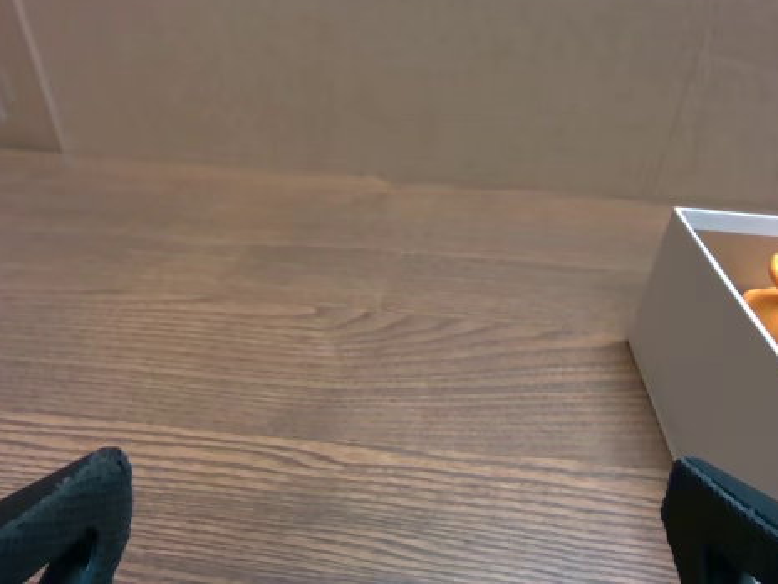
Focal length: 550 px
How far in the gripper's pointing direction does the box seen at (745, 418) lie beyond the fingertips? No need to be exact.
11 cm.
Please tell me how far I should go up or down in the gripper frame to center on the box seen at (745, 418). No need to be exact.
8 cm down.
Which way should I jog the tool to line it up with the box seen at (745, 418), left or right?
Right.
